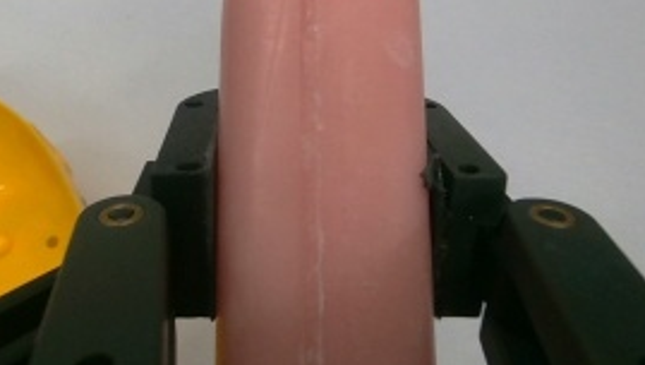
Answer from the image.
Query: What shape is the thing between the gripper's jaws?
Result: It looks like a long, straight cylinder.
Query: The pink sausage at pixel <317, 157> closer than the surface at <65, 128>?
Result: Yes.
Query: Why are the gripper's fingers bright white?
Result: They aren't; they're black.
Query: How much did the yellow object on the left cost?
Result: The photo gives no way to tell what it cost.
